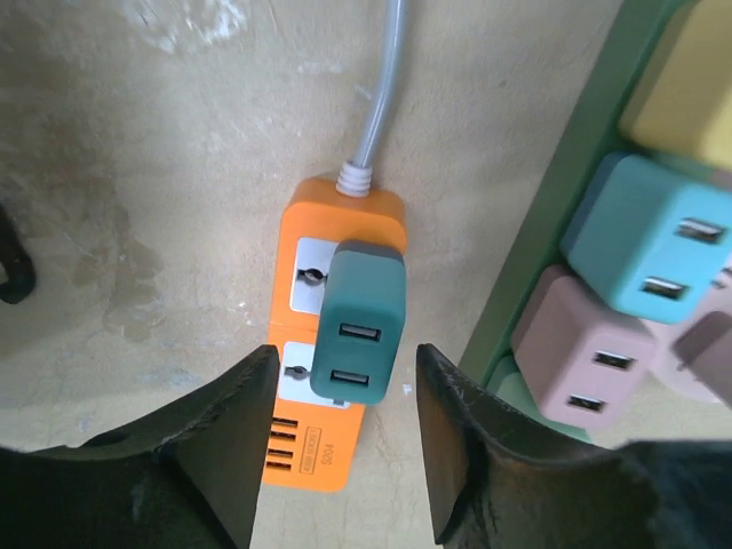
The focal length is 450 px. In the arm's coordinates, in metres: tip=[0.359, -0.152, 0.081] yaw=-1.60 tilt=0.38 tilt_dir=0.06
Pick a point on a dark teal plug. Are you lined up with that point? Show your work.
Dark teal plug: pixel (358, 325)
Going straight down, the gripper lands at: (347, 353)
Error right in the picture ≈ 0.005 m
Error up in the picture ≈ 0.016 m
Picture right, in the arm's axes = (cos(yaw), sin(yaw)) = (cos(-1.60), sin(-1.60)) = (-0.029, -1.000)
Picture up, in the arm's axes = (-sin(yaw), cos(yaw)) = (1.000, -0.029)
Move = error right × picture right + error up × picture up = 0.005 × (-0.029, -1.000) + 0.016 × (1.000, -0.029) = (0.016, -0.005) m
Goal = tip + move = (0.359, -0.152) + (0.016, -0.005) = (0.375, -0.157) m
Distance to move = √(0.016² + (-0.005)²) = 0.017 m
Lined up (within 0.02 m)? 0.017 < 0.02, so yes
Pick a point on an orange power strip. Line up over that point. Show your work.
Orange power strip: pixel (327, 448)
Going straight down, the gripper lands at: (347, 353)
Error right in the picture ≈ -0.014 m
Error up in the picture ≈ -0.086 m
Picture right, in the arm's axes = (cos(yaw), sin(yaw)) = (cos(-1.60), sin(-1.60)) = (-0.029, -1.000)
Picture up, in the arm's axes = (-sin(yaw), cos(yaw)) = (1.000, -0.029)
Move = error right × picture right + error up × picture up = -0.014 × (-0.029, -1.000) + (-0.086) × (1.000, -0.029) = (-0.086, 0.016) m
Goal = tip + move = (0.359, -0.152) + (-0.086, 0.016) = (0.273, -0.136) m
Distance to move = √((-0.086)² + 0.016²) = 0.087 m
Already lined up (within 0.02 m)? 0.087 ≥ 0.02, so no
